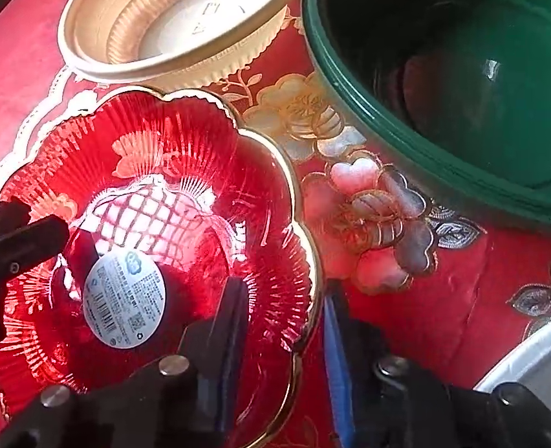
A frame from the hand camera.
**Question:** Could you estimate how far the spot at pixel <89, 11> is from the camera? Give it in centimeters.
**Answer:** 19.9 centimetres

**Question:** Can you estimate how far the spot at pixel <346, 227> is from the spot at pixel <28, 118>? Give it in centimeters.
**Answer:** 22.8 centimetres

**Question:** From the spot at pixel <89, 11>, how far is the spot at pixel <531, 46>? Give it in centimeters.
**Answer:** 25.8 centimetres

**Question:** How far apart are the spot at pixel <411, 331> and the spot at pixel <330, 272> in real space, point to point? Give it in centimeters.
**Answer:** 4.0 centimetres

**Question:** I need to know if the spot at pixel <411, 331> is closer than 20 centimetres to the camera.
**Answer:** yes

